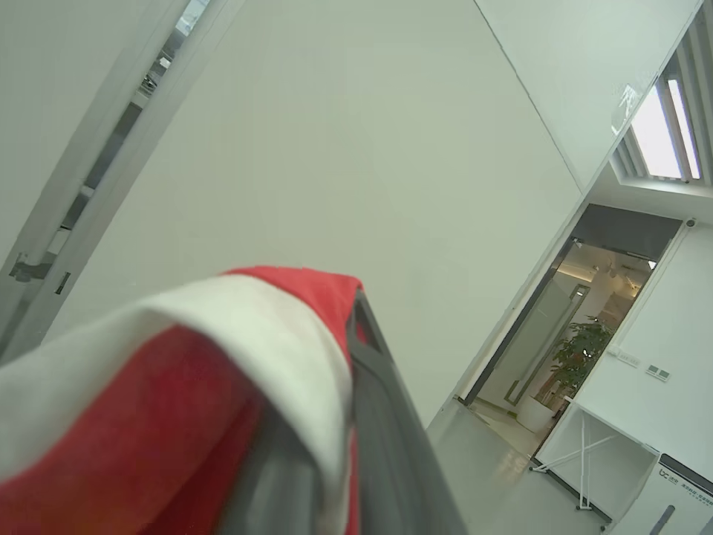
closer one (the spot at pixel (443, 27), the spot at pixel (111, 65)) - The spot at pixel (111, 65).
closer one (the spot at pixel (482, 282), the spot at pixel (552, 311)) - The spot at pixel (482, 282).
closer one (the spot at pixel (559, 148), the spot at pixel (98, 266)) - The spot at pixel (98, 266).
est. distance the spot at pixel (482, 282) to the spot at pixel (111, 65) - 84 cm.
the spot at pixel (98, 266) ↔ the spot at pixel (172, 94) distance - 26 cm.
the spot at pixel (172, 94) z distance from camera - 46 cm.
